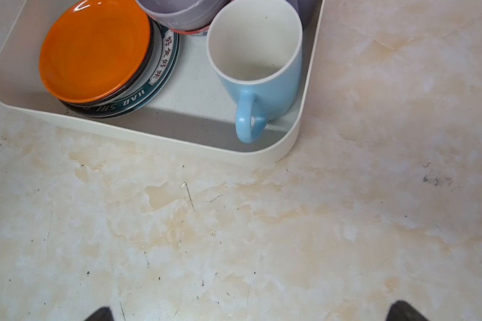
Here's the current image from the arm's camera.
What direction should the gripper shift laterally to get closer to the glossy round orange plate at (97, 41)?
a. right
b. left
b
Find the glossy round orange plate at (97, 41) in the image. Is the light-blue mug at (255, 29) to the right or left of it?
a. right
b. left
a
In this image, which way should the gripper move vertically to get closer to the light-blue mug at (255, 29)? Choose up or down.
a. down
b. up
b
